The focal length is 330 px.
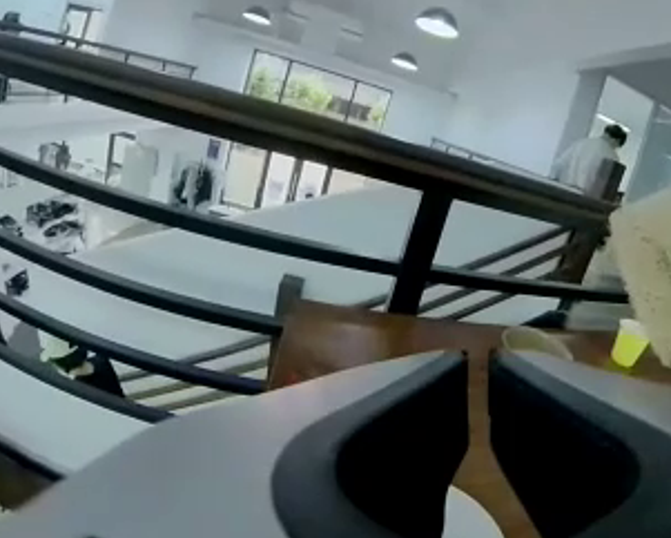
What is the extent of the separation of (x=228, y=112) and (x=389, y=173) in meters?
0.28

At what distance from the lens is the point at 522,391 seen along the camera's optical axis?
88 mm

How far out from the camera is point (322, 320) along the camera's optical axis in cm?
55.4

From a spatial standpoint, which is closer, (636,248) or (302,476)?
(302,476)

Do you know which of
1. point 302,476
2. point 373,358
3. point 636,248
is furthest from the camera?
point 373,358

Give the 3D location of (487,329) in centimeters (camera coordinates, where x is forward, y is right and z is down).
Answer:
(59.3, 27.0, 12.2)

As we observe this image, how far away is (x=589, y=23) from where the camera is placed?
191.6cm

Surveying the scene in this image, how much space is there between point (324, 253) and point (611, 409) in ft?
1.96

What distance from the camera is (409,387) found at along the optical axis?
0.09 m

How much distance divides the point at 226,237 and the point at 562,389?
2.062 feet

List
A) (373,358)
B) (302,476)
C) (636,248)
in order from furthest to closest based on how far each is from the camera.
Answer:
(373,358) > (636,248) > (302,476)

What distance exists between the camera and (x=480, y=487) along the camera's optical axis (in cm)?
31.7

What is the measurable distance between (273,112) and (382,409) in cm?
53.6

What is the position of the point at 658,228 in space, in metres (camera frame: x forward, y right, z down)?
(0.101, 0.136, -0.011)

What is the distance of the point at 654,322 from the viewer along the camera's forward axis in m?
0.11

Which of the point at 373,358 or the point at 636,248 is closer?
the point at 636,248

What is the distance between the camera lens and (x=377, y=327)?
0.56 metres

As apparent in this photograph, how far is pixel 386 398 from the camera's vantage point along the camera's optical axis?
0.286 ft

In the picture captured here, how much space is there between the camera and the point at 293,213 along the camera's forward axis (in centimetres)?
217.2

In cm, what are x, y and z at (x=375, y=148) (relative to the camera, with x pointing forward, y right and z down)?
(53.2, 5.7, -19.4)

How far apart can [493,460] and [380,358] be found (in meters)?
0.20

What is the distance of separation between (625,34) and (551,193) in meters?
2.58

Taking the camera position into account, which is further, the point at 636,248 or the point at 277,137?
the point at 277,137
